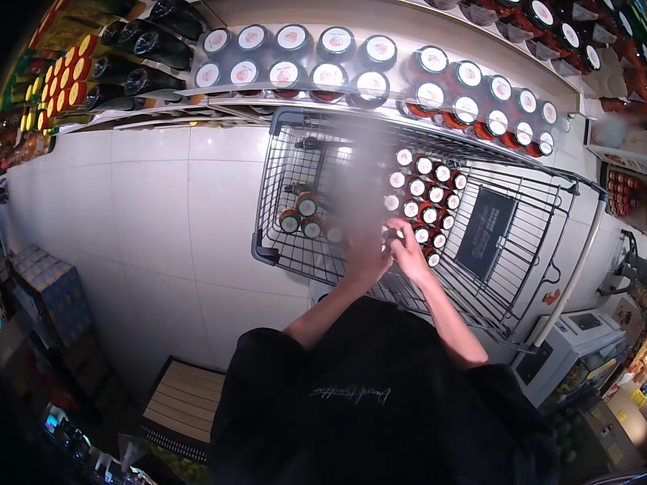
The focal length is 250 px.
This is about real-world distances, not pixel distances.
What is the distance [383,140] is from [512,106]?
48.8 centimetres

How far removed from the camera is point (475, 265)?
2.217 feet

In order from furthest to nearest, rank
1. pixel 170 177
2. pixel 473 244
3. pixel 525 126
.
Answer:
pixel 170 177, pixel 473 244, pixel 525 126

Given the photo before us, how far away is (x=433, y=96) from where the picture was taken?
1.111 ft

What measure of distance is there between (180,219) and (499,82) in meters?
1.75

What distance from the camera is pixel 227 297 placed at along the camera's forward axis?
67.34 inches

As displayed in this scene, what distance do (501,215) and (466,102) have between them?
40.9cm

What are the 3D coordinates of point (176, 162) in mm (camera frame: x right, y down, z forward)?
(-964, -496, 1347)

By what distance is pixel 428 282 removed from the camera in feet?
1.39

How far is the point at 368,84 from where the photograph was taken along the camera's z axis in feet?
1.10

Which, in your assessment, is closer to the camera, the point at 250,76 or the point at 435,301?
the point at 250,76

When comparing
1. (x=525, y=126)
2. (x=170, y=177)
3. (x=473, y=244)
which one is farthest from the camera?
(x=170, y=177)

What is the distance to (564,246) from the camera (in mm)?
1255

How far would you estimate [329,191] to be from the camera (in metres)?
1.34

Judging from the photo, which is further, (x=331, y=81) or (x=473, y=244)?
(x=473, y=244)

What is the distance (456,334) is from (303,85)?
1.654 feet

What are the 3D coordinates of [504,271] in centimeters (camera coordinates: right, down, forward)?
(51.3, 8.8, 57.5)

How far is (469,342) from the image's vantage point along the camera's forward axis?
1.196ft

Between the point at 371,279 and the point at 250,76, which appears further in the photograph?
the point at 371,279

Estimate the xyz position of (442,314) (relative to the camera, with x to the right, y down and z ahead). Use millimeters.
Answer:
(211, 132, 399)

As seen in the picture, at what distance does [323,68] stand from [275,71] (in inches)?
3.11

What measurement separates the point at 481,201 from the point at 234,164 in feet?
4.18

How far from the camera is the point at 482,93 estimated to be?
1.064 ft
